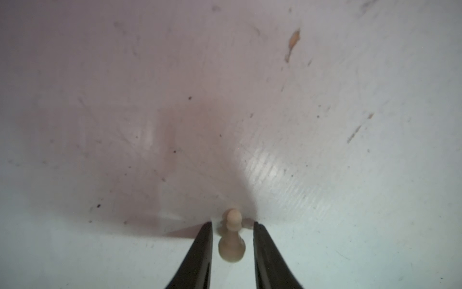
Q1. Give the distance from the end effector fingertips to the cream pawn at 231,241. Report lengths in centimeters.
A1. ~0.5 cm

